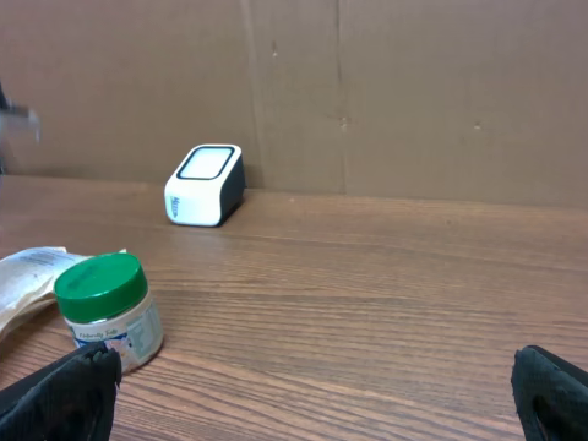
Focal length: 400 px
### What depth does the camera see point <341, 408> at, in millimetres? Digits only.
292

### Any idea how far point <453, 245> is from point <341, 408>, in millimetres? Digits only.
269

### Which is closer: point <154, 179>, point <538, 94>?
point <538, 94>

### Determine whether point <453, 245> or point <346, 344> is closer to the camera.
point <346, 344>

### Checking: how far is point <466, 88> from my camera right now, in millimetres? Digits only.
518

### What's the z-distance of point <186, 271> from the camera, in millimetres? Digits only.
485

